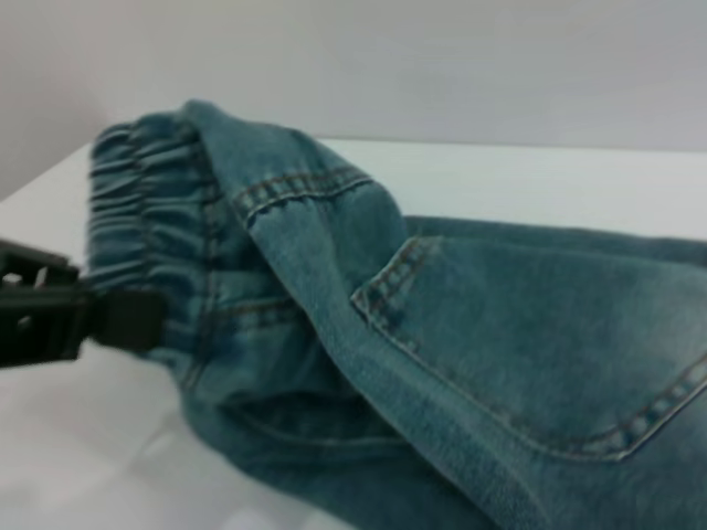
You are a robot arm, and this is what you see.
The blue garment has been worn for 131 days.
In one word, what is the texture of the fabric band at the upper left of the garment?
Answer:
Gathered
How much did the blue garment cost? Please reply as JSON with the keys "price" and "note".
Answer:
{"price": null, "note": "The photo doesn't show what the garment cost, so I can't tell."}
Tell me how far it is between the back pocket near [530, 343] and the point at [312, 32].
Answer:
approximately 26.5 cm
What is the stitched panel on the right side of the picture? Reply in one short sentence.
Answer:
It is a pocket sewn onto the denim garment.
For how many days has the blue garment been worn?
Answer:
131 days
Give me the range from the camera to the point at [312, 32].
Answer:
approximately 44.0 cm
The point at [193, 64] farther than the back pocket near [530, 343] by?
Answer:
approximately 25.4 cm
